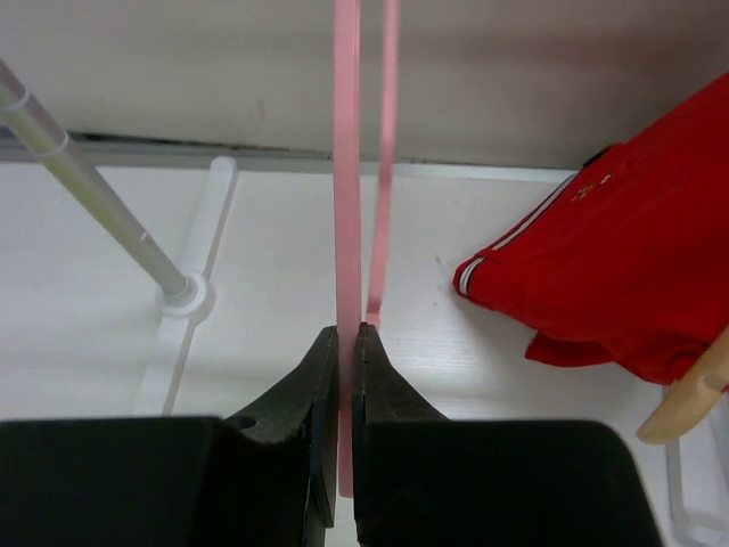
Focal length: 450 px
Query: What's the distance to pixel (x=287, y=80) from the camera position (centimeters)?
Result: Relative to the camera, pixel (x=287, y=80) sits at a depth of 51.4 cm.
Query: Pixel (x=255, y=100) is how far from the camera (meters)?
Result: From where the picture was taken, pixel (x=255, y=100) is about 0.546 m away.
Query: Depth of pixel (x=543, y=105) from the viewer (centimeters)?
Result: Pixel (x=543, y=105) sits 50.9 cm from the camera.
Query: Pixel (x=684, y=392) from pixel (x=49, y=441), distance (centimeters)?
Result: The 3D distance between pixel (x=684, y=392) and pixel (x=49, y=441) comes to 27.1 cm.
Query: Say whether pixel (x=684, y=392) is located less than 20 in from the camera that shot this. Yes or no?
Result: yes
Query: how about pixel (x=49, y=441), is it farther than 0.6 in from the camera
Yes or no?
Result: yes
